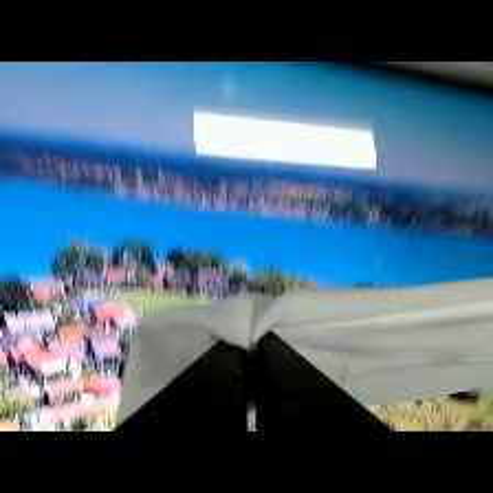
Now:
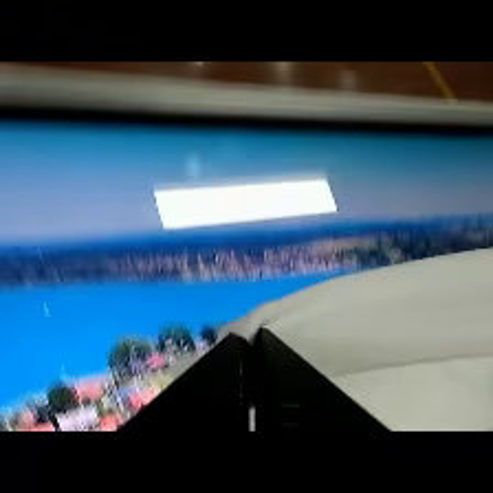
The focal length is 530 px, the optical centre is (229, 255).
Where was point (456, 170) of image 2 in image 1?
out of view
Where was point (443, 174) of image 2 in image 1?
out of view
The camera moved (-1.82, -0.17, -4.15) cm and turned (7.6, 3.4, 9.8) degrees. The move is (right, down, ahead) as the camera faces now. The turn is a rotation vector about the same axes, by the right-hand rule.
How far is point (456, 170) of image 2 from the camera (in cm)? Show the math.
Same point in image 1: out of view, so can't triangulate
Depth by eye ≈ 113.7 cm
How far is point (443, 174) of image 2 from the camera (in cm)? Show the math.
Same point in image 1: out of view, so can't triangulate
Depth by eye ≈ 111.4 cm
